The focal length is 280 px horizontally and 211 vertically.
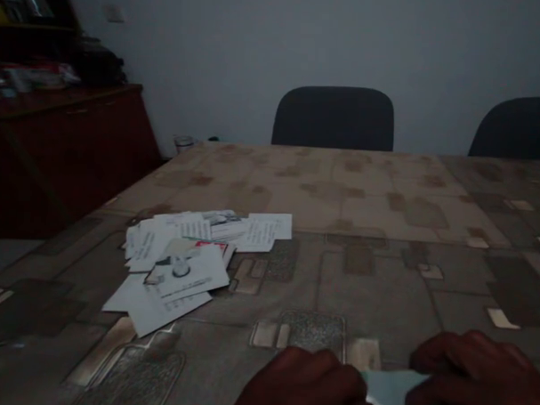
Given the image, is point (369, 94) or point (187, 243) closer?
point (187, 243)

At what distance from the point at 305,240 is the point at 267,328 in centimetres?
15.0

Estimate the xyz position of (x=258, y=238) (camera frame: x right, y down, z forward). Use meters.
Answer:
(-0.013, 0.065, 0.420)

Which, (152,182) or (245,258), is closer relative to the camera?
(245,258)

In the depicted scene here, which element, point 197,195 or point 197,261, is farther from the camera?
point 197,195

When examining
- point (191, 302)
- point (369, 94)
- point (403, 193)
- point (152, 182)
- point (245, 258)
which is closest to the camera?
point (191, 302)

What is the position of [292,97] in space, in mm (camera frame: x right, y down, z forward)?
(72, -464, 875)

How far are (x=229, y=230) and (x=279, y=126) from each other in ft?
2.06

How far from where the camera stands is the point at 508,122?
1.31m

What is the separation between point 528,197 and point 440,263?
31.3cm

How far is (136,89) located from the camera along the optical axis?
61.89 inches

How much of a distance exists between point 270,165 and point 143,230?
1.009 ft

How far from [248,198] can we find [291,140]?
465 mm

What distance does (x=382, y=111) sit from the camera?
82.5cm

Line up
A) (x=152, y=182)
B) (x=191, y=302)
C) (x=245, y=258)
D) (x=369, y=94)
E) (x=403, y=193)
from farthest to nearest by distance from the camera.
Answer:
(x=369, y=94)
(x=152, y=182)
(x=403, y=193)
(x=245, y=258)
(x=191, y=302)

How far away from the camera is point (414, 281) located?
0.34 m

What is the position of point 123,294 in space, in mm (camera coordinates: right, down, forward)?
(-152, 124, 348)

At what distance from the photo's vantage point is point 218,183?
56.8 centimetres

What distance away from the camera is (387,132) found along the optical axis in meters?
0.84

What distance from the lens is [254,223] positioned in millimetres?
446

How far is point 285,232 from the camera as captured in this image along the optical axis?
43.0cm

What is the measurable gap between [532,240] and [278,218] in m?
0.38

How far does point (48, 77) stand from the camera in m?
1.27
